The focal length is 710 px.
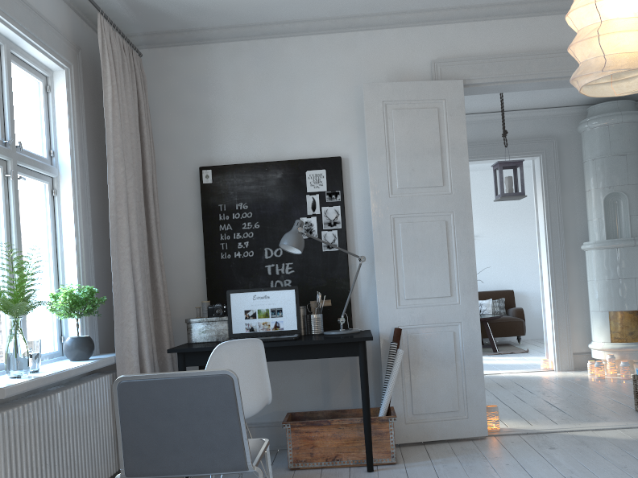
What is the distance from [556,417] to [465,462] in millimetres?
1422

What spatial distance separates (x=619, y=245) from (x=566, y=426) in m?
2.89

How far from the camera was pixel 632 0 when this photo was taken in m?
2.02

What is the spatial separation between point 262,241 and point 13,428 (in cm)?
225

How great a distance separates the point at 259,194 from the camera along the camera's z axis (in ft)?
15.6

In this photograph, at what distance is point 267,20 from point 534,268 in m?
8.08

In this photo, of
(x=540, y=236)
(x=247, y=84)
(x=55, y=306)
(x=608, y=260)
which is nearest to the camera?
(x=55, y=306)

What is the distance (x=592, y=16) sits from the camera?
6.90 feet

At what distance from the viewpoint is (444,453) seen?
4.26 metres

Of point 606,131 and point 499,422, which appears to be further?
point 606,131

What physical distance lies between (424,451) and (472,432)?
41 cm

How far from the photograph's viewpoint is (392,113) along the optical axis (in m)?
4.66

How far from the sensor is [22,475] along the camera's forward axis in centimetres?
283

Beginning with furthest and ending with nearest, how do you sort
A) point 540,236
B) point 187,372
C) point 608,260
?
point 540,236, point 608,260, point 187,372

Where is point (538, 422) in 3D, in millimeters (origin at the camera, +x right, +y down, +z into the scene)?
(1554, 1297, 4996)

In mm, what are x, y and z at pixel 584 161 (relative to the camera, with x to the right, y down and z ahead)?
(2756, -804, 7463)

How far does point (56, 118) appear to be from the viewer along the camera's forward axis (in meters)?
3.99

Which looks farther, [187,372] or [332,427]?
[332,427]

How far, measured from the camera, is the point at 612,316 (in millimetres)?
7076

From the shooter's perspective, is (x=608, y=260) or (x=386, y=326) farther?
(x=608, y=260)

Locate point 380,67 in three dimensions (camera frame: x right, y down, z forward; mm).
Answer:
(412, -1146, 4833)

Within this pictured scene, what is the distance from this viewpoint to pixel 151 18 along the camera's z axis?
4596mm

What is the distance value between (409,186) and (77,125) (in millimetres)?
2048
